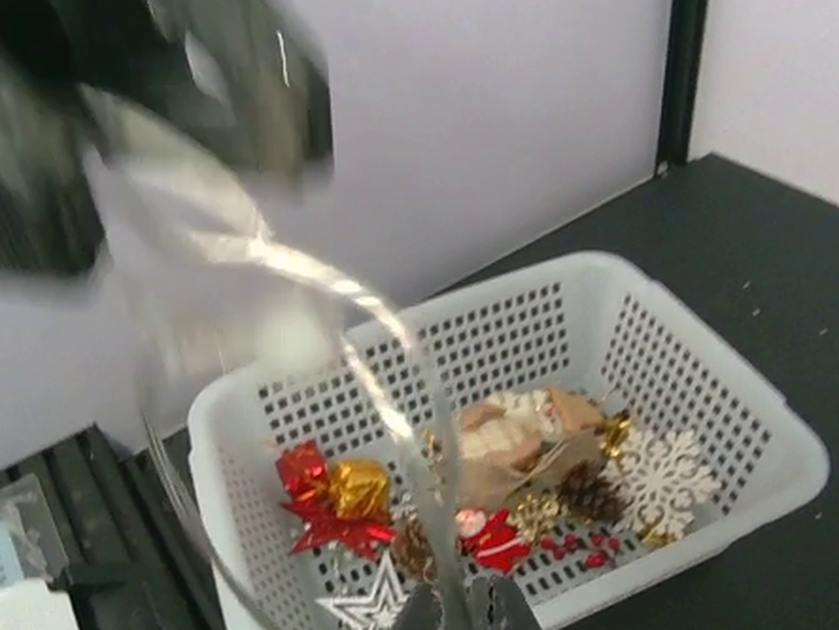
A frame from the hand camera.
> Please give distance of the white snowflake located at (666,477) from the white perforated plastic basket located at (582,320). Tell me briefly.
The distance is about 15.0cm.
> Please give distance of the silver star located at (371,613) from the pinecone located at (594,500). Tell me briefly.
The distance is about 16.7cm.
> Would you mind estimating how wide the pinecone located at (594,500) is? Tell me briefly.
The pinecone located at (594,500): about 4.7cm.
